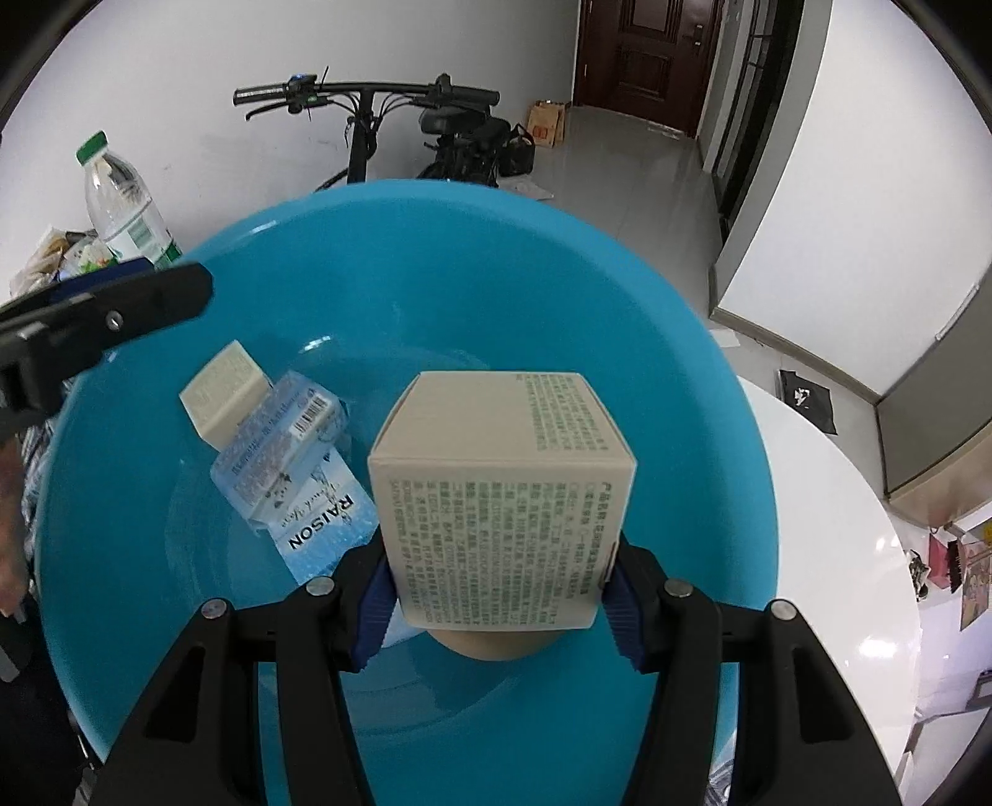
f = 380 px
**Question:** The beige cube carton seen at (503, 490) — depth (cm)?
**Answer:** around 7.9 cm

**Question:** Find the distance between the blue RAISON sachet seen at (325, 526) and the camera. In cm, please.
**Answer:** around 16.5 cm

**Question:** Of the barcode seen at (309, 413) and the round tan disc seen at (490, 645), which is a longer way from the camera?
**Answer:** the barcode

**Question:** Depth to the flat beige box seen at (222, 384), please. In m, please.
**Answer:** around 0.173 m

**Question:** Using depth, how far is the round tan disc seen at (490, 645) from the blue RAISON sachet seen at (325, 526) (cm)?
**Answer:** around 9.5 cm

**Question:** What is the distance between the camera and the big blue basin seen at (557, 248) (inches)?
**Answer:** around 6.4 in

